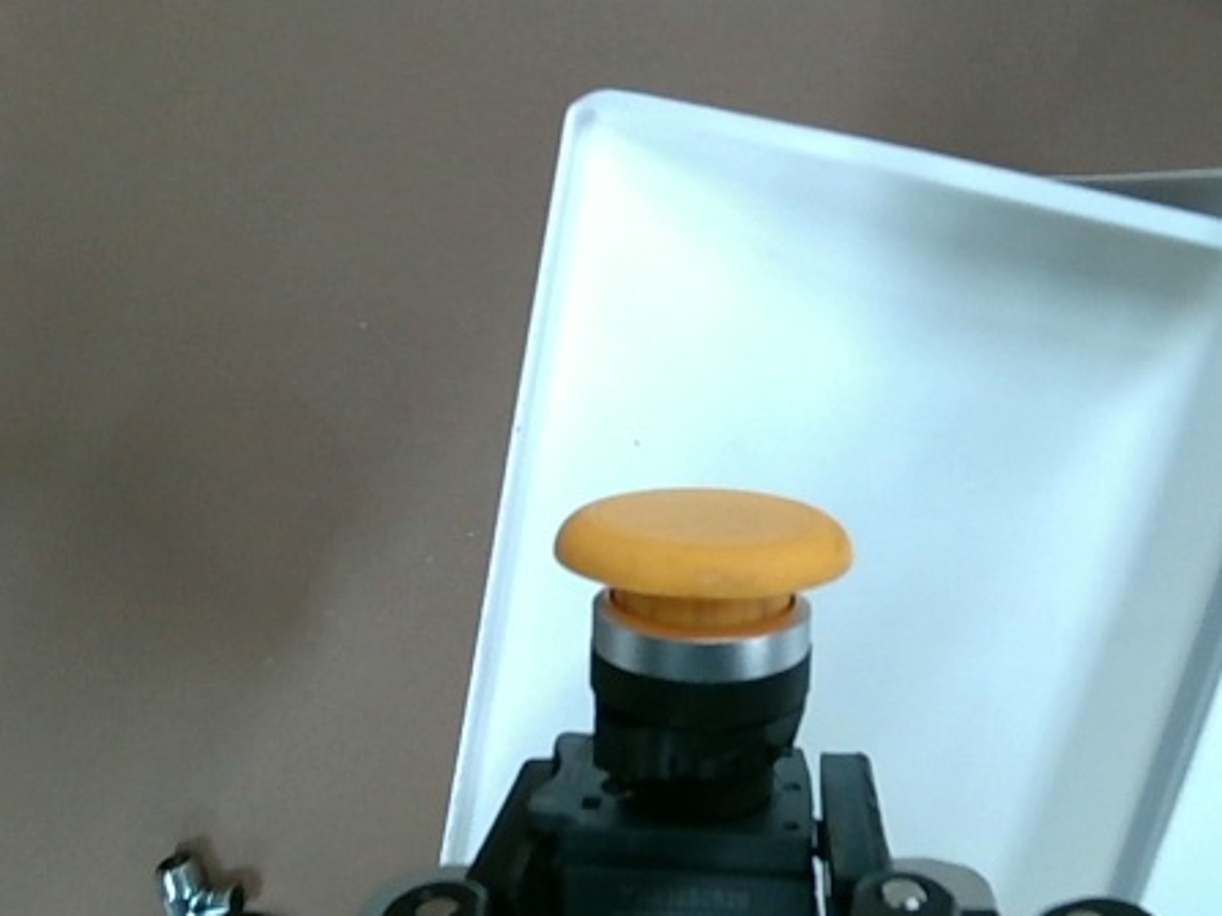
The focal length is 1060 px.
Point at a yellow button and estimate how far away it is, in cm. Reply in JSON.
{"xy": [693, 559], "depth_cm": 13.8}
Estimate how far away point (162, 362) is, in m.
0.49
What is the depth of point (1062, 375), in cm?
26.8
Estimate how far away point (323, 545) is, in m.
0.51
